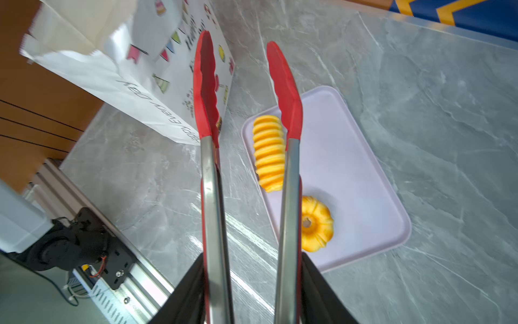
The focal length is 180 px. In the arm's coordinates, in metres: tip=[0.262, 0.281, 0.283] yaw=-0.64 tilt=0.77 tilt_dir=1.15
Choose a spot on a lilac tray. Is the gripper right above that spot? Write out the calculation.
Lilac tray: at (344, 179)
Going straight down, the gripper lands at: (283, 229)
Offset right in the image ≈ 0.117 m
Offset up in the image ≈ 0.086 m
Image right, in the arm's axes = (cos(yaw), sin(yaw)) = (cos(-0.64), sin(-0.64)) = (0.802, -0.597)
Image up, in the arm's axes = (-sin(yaw), cos(yaw)) = (0.597, 0.802)
Move = offset right × image right + offset up × image up = 0.117 × (0.802, -0.597) + 0.086 × (0.597, 0.802) = (0.145, -0.001) m
Target = tip + move = (0.262, 0.281) + (0.145, -0.001) = (0.407, 0.280) m
Distance to move = √(0.145² + (-0.001)²) = 0.145 m
Lined up (within 0.02 m)? 0.145 ≥ 0.02, so no
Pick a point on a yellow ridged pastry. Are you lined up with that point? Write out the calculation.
Yellow ridged pastry: at (317, 234)
Going straight down, the gripper lands at: (283, 229)
Offset right in the image ≈ 0.056 m
Offset up in the image ≈ -0.005 m
Image right, in the arm's axes = (cos(yaw), sin(yaw)) = (cos(-0.64), sin(-0.64)) = (0.802, -0.597)
Image up, in the arm's axes = (-sin(yaw), cos(yaw)) = (0.597, 0.802)
Move = offset right × image right + offset up × image up = 0.056 × (0.802, -0.597) + (-0.005) × (0.597, 0.802) = (0.042, -0.037) m
Target = tip + move = (0.262, 0.281) + (0.042, -0.037) = (0.304, 0.244) m
Distance to move = √(0.042² + (-0.037)²) = 0.056 m
Lined up (within 0.02 m)? 0.056 ≥ 0.02, so no
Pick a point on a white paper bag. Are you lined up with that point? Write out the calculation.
White paper bag: at (119, 46)
Going straight down, the gripper lands at: (283, 229)
Offset right in the image ≈ -0.135 m
Offset up in the image ≈ 0.164 m
Image right, in the arm's axes = (cos(yaw), sin(yaw)) = (cos(-0.64), sin(-0.64)) = (0.802, -0.597)
Image up, in the arm's axes = (-sin(yaw), cos(yaw)) = (0.597, 0.802)
Move = offset right × image right + offset up × image up = -0.135 × (0.802, -0.597) + 0.164 × (0.597, 0.802) = (-0.010, 0.212) m
Target = tip + move = (0.262, 0.281) + (-0.010, 0.212) = (0.252, 0.493) m
Distance to move = √((-0.010)² + 0.212²) = 0.212 m
Lined up (within 0.02 m)? 0.212 ≥ 0.02, so no
